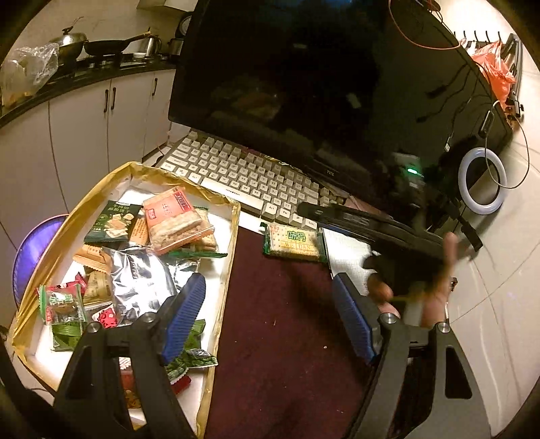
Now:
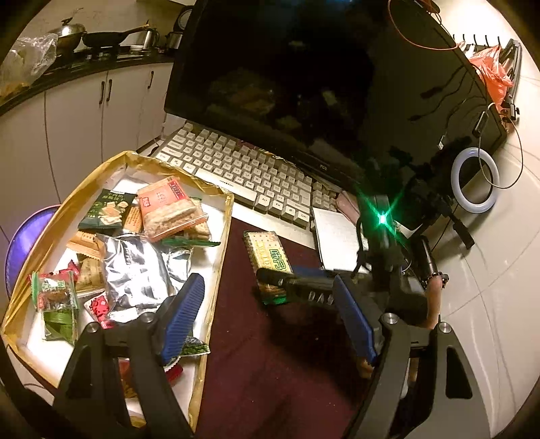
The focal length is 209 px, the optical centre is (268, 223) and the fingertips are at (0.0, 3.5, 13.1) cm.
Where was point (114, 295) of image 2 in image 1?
[121, 309]
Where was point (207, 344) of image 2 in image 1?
[214, 356]
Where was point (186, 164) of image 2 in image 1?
[192, 173]
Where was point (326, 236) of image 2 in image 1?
[334, 242]
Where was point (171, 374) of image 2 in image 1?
[179, 385]
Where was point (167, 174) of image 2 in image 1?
[172, 184]
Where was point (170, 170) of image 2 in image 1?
[176, 180]
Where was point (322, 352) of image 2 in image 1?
[331, 361]
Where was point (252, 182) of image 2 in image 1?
[259, 190]
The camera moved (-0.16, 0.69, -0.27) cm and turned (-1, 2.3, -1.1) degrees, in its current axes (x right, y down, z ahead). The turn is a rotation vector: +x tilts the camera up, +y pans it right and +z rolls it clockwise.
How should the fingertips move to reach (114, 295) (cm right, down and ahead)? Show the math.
Same point in image 1: (121, 309)
Lens distortion: too large to triangulate
Depth ~ 12.1 cm
Right of the camera ~ -11.9 cm
Down from the camera ~ 5.6 cm
Offset = (right, down, depth) - fingertips = (-11.9, 5.6, 12.1) - (0.0, 3.5, 13.1) = (-11.9, 2.1, -1.0) cm
If I closed now, would that point be between the fingertips? no
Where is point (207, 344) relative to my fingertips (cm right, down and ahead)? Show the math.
Same point in image 1: (214, 356)
Lens distortion: too large to triangulate
Depth ~ 13.7 cm
Right of the camera ~ -4.7 cm
Down from the camera ~ 9.4 cm
Offset = (right, down, depth) - fingertips = (-4.7, 9.4, 13.7) - (0.0, 3.5, 13.1) = (-4.7, 5.9, 0.6) cm
If I closed now, would that point be between the fingertips? no
